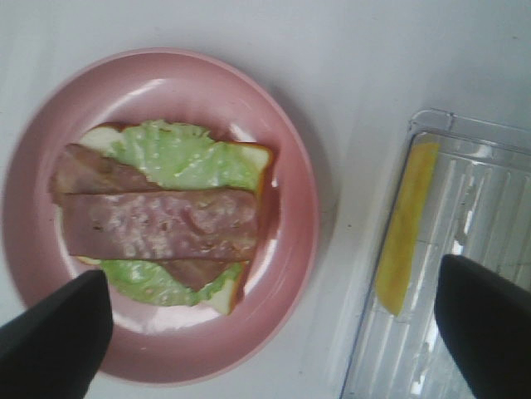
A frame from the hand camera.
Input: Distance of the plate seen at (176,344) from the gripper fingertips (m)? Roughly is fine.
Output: 0.19 metres
